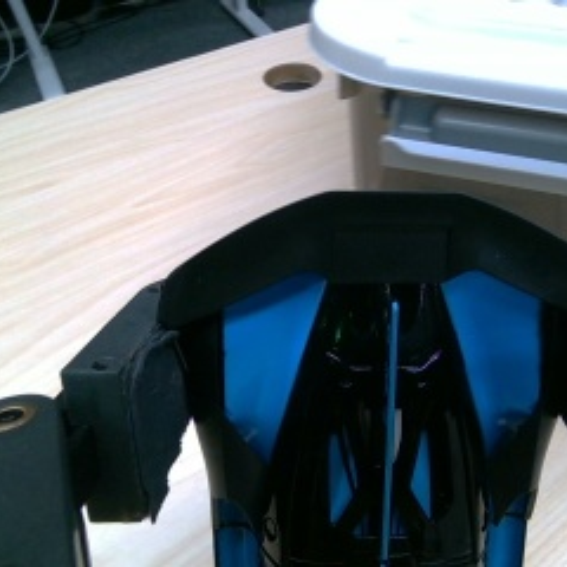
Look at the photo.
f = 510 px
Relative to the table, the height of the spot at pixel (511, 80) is 131 mm.
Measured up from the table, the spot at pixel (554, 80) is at 132 mm.
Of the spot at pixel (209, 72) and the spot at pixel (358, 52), the spot at pixel (358, 52) is higher.
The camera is 215 mm above the table.
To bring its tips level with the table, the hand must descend 125 mm.
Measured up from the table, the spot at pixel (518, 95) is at 126 mm.
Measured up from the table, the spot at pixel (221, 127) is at 0 mm.
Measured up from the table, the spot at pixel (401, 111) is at 113 mm.
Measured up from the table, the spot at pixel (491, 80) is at 130 mm.
